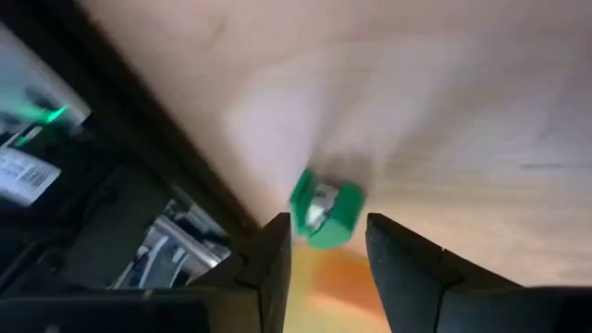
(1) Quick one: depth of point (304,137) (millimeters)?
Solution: 113 millimeters.
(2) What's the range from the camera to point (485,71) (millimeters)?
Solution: 65 millimeters.
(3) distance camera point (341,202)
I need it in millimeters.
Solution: 122 millimeters.
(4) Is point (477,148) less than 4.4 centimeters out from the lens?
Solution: Nope.
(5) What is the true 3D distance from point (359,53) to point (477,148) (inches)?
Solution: 1.7 inches.
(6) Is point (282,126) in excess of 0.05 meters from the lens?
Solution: Yep.
